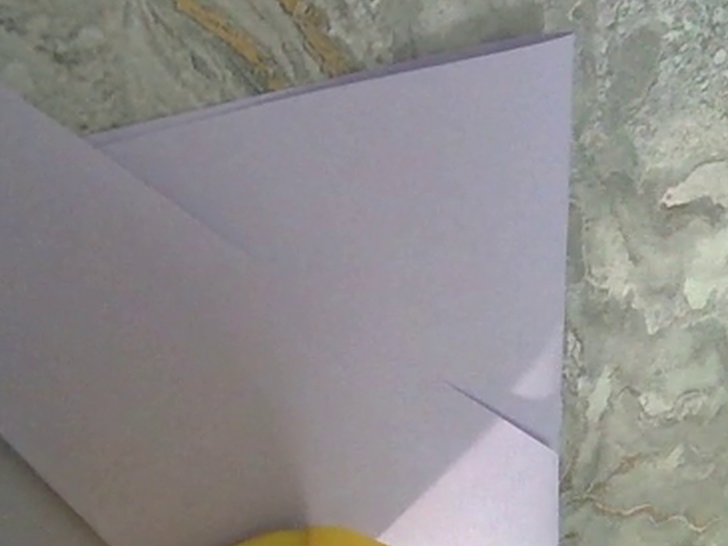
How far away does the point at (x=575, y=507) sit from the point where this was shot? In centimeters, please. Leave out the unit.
13.5
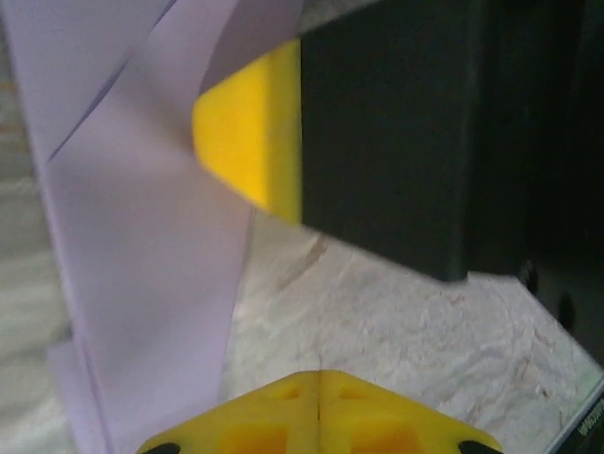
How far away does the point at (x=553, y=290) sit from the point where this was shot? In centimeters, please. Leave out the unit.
8.2
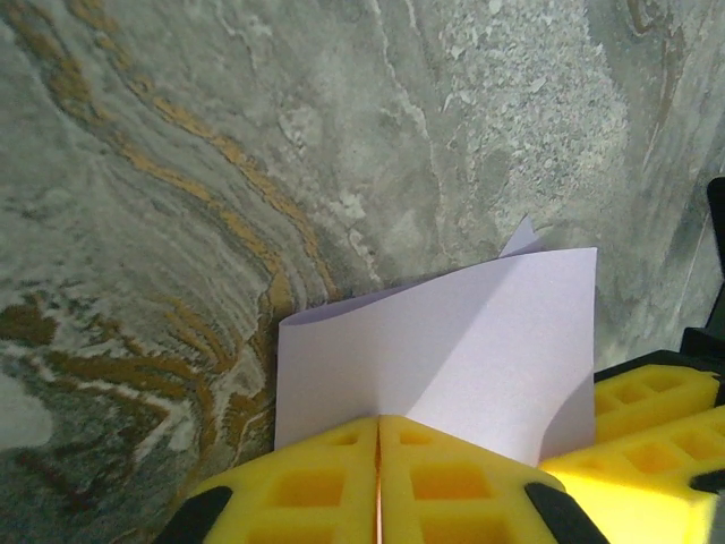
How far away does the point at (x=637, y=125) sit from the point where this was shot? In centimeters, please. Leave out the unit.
14.3
